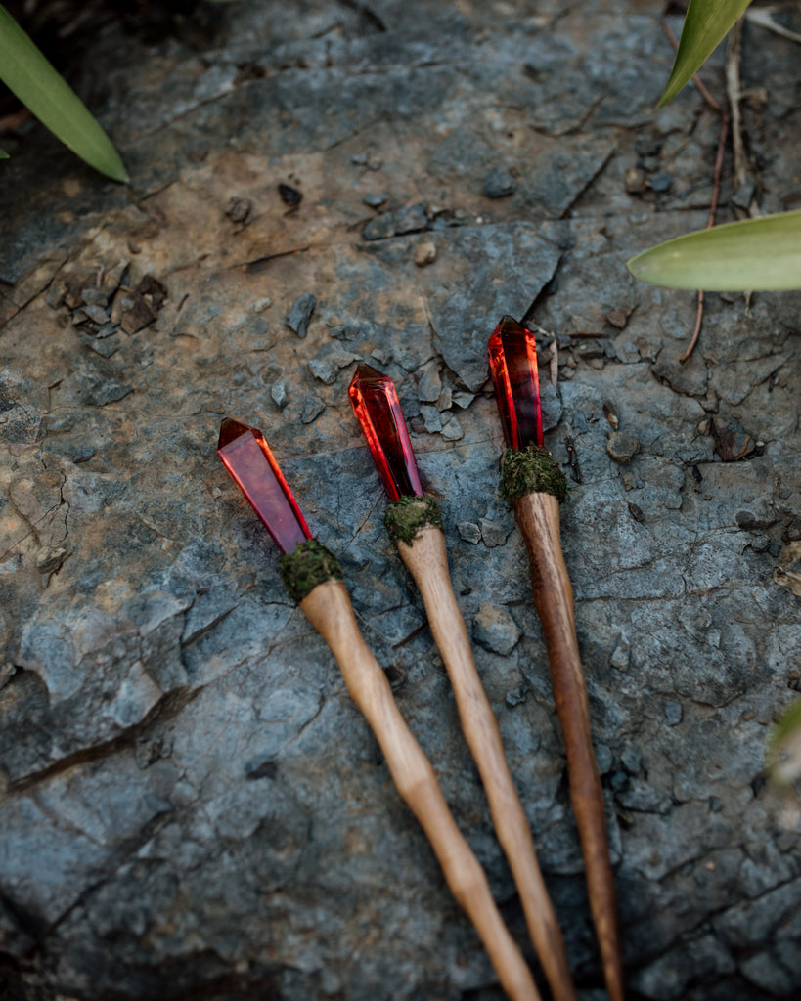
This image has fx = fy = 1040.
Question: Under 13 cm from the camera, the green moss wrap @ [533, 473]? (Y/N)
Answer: N

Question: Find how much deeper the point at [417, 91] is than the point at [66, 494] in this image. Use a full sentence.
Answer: From the viewpoint, the point at [417, 91] is farther than the point at [66, 494] by approximately 6.8 cm.

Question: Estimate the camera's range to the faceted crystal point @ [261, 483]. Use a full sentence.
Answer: Looking through the camera, the faceted crystal point @ [261, 483] is about 27.5 cm away.

